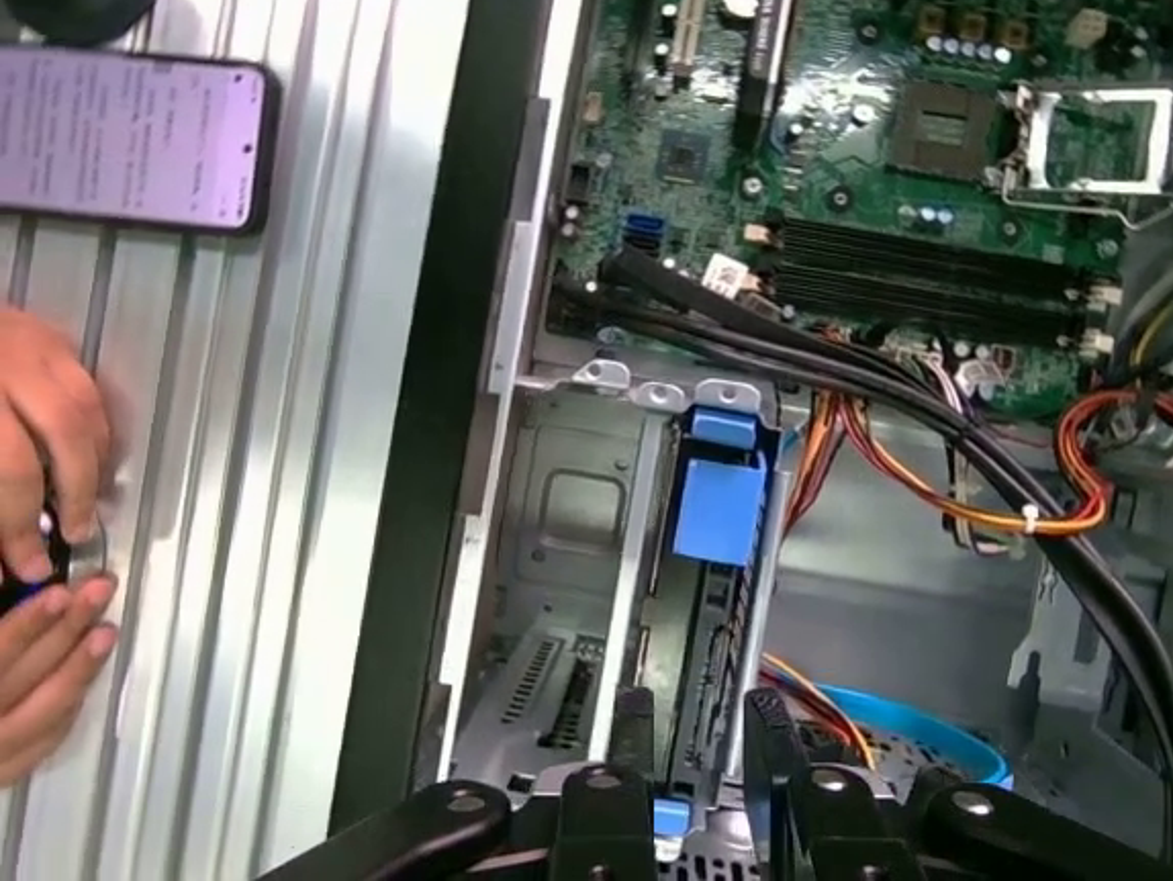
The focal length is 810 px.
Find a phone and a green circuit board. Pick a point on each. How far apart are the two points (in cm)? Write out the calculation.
Phone: at (135, 144), depth ≈ 36.6 cm
Green circuit board: at (920, 127), depth ≈ 35.1 cm
Gap across the image ≈ 35.3 cm
Depth gap = 36.6 - 35.1 = 1.5 cm
Straight-line distance = sqrt(gap across the image^2 + depth gap^2) = sqrt(35.3^2 + 1.5^2) = 35.3 cm
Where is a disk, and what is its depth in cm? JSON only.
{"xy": [716, 503], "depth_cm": 21.5}
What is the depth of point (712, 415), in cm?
21.3
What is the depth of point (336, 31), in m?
0.374
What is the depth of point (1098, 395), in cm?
32.1
